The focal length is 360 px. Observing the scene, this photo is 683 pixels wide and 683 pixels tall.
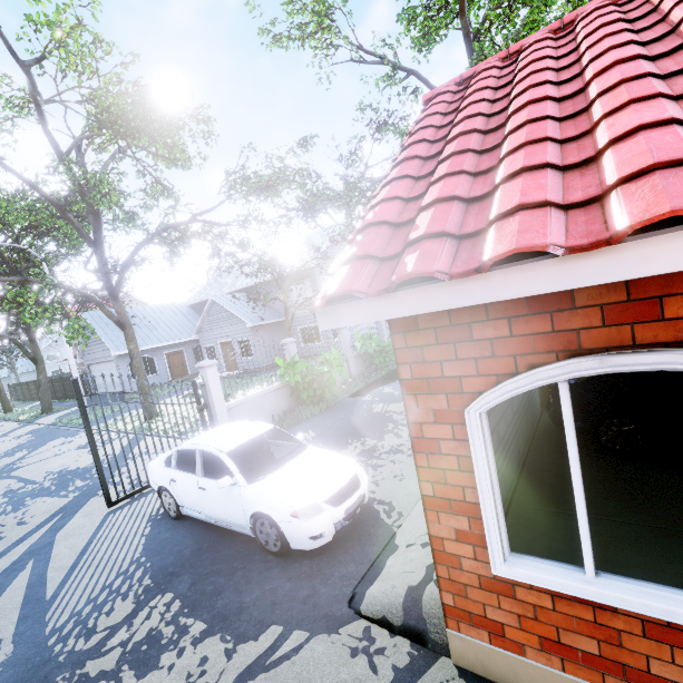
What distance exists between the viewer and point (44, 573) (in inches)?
228

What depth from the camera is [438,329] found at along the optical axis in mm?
2631

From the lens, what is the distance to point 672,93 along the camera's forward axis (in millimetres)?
2043

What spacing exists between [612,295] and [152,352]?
2871 centimetres

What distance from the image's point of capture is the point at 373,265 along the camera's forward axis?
2.48m

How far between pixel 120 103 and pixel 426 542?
12695 millimetres

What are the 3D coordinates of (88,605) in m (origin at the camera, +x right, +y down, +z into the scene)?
(-3.44, 3.59, 4.81)

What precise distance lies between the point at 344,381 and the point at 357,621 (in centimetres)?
1119

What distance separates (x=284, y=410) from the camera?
39.3 ft

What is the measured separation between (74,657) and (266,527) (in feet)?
7.93

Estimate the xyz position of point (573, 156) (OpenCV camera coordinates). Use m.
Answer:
(1.39, -1.11, 2.15)

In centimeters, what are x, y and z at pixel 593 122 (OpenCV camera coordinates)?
(158, -137, 225)

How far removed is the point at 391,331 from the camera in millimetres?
2854

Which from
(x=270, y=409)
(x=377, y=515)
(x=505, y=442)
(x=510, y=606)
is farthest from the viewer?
(x=270, y=409)

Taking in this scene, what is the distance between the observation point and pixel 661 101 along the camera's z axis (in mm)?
1975

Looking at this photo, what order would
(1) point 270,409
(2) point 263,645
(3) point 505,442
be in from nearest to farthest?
(2) point 263,645
(3) point 505,442
(1) point 270,409

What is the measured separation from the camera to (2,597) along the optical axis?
5.36m

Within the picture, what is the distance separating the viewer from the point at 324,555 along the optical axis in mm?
4867

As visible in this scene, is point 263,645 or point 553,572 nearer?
point 553,572

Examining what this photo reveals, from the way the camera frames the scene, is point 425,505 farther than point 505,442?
No

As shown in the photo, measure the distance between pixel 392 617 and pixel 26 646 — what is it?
14.8 ft

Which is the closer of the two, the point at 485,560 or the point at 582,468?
the point at 485,560

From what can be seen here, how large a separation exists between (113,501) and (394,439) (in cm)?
635
